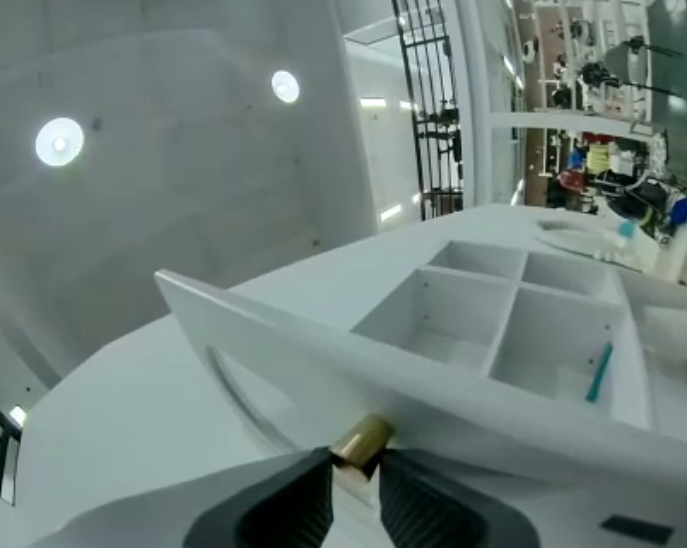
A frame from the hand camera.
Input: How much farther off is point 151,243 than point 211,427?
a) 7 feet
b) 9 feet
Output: b
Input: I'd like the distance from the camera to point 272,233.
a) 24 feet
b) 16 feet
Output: b
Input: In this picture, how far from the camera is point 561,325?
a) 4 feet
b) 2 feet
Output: b
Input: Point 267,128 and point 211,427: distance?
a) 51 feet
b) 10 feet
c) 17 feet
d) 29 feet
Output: c
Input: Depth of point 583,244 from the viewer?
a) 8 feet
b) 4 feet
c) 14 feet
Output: b
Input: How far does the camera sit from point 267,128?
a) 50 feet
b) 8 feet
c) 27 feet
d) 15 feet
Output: d
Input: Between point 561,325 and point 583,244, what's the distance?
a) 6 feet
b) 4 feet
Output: b
